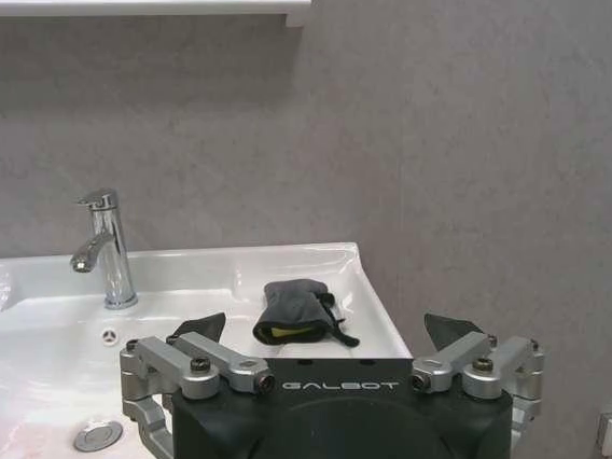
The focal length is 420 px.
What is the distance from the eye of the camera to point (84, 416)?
61.2 centimetres

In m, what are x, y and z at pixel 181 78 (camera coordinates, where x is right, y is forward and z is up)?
(-0.199, 0.668, 0.243)

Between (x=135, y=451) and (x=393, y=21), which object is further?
(x=393, y=21)

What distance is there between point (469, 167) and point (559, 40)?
10.02 inches

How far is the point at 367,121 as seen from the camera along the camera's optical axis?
0.711m

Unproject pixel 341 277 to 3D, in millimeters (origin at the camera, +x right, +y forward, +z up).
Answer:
(59, 714, -81)

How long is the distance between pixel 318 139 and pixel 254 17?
0.215 m

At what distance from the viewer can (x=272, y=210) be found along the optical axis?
2.418ft

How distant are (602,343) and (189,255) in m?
0.847

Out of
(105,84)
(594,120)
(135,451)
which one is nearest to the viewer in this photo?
(135,451)

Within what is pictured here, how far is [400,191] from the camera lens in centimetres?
74.9

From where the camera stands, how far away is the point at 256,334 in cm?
56.2

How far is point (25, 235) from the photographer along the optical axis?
2.339 ft

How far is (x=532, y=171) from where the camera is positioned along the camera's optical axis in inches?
29.80

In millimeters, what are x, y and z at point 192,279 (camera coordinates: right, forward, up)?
(-196, 727, -87)

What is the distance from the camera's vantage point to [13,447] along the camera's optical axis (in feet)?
1.835

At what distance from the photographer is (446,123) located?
723 millimetres

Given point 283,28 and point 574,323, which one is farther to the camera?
point 574,323

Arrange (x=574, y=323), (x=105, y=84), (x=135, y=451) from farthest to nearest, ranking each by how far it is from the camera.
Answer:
1. (x=574, y=323)
2. (x=105, y=84)
3. (x=135, y=451)

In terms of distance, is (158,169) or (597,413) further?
(597,413)

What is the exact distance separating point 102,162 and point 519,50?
722 mm

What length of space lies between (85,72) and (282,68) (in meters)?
0.311

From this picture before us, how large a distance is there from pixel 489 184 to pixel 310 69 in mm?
378
